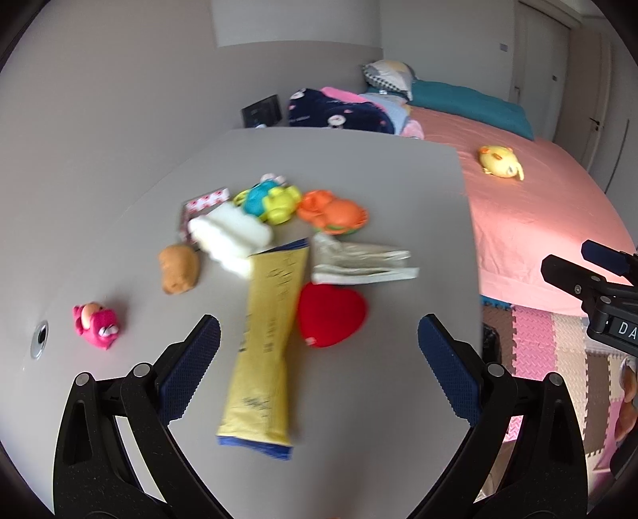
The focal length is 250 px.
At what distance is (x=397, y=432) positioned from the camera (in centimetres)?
11.4

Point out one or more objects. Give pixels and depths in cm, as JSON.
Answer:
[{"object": "white wad", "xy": [229, 238], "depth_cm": 19.6}, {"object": "long yellow wrapper", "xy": [267, 343], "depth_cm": 13.1}, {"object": "red heart", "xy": [331, 315], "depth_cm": 15.2}, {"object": "crumpled silver wrapper", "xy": [359, 264], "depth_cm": 17.7}, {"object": "orange crab", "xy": [333, 212], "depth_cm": 21.1}, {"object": "blue-yellow toy", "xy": [267, 200], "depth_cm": 23.1}]

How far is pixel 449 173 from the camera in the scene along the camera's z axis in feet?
0.999

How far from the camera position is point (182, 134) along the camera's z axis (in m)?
0.384

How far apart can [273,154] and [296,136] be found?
81mm

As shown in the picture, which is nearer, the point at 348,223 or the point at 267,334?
the point at 267,334

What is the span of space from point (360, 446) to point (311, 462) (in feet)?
0.099

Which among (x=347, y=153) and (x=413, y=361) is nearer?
(x=413, y=361)

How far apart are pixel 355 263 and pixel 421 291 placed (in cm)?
5.9

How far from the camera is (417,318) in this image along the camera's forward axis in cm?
16.7

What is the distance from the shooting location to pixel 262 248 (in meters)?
0.197

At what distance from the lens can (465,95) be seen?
133.9 cm

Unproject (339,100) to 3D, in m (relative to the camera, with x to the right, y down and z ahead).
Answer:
(0.056, -0.446, 0.606)

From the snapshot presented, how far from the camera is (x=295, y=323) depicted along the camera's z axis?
6.61 inches

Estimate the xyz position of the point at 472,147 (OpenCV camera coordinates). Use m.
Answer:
(0.790, -0.562, 1.010)

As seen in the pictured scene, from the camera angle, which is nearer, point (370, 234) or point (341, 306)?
point (341, 306)

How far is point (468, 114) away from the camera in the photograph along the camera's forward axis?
1381 millimetres

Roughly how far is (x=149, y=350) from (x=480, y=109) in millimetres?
2141
